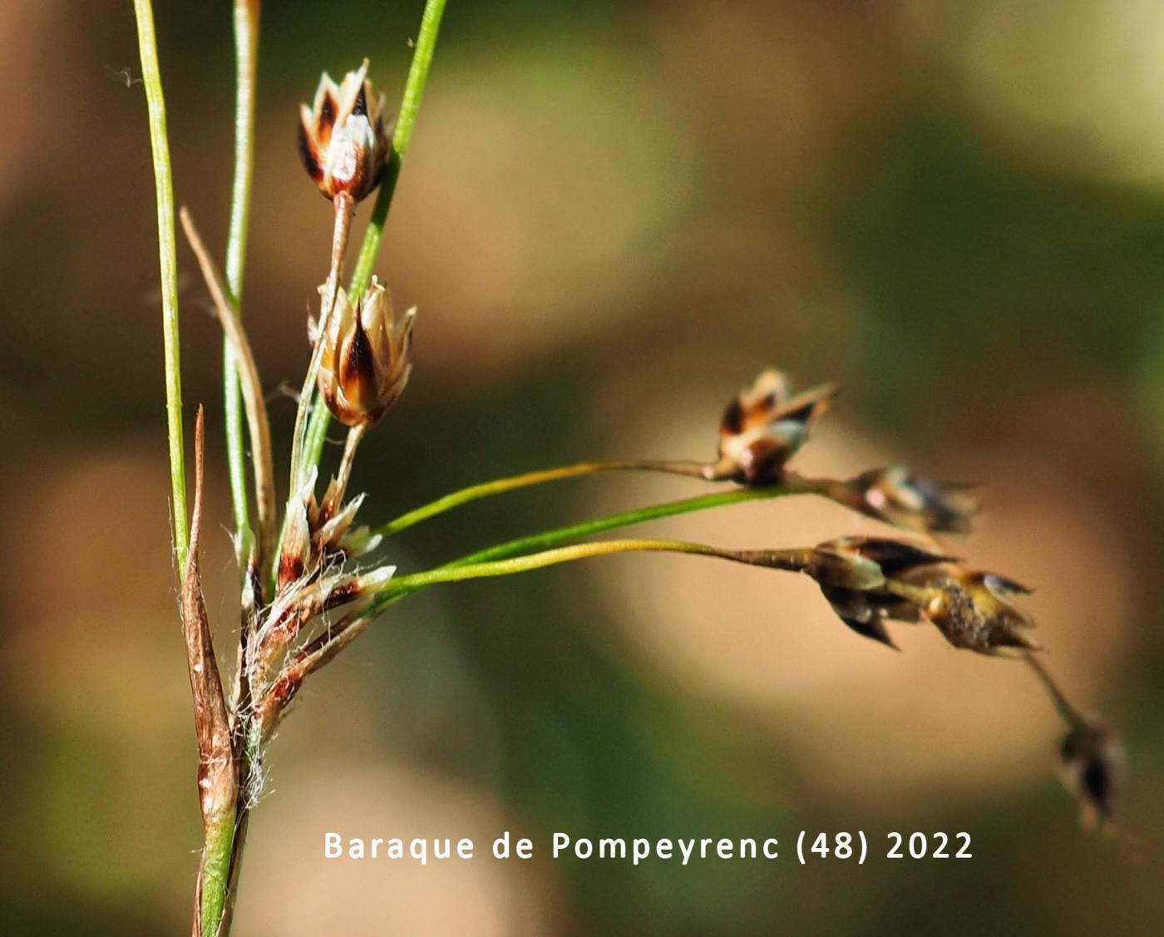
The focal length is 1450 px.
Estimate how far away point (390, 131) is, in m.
0.037
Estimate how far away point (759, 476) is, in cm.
3.9
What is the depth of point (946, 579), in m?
0.038
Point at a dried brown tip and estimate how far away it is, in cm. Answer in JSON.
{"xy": [206, 669], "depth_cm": 3.4}
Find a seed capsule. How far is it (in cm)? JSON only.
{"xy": [366, 357], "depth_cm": 3.5}
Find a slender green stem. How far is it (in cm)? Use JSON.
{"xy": [588, 552], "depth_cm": 3.6}
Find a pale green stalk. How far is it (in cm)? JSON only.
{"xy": [533, 480], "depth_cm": 3.9}
